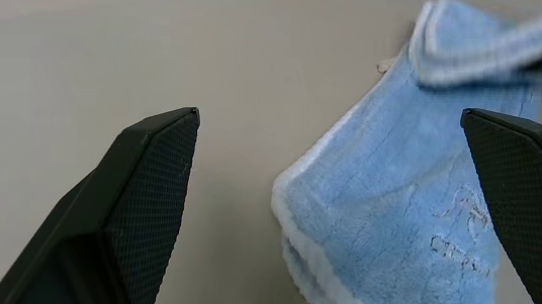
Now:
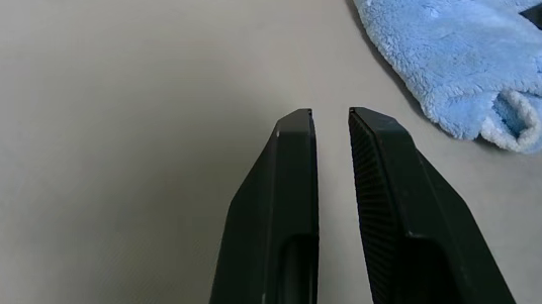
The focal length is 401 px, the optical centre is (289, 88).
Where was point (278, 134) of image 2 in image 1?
on the gripper
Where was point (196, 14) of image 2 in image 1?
hidden
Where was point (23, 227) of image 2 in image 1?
out of view
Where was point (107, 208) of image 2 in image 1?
out of view
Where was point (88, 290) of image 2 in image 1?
out of view
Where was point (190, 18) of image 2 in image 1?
hidden
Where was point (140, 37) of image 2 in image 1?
hidden
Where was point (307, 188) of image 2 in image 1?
on the gripper
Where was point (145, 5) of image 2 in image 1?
hidden
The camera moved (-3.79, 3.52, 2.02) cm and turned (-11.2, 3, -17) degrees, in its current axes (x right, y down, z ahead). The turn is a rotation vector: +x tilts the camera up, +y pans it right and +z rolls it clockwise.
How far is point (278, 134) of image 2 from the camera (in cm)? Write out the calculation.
Match in image 1: it moves with the camera, so can't triangulate
Depth by eye ≈ 7.8 cm
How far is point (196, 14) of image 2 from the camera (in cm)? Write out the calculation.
Match in image 1: hidden, so can't triangulate
Depth by eye ≈ 17.6 cm
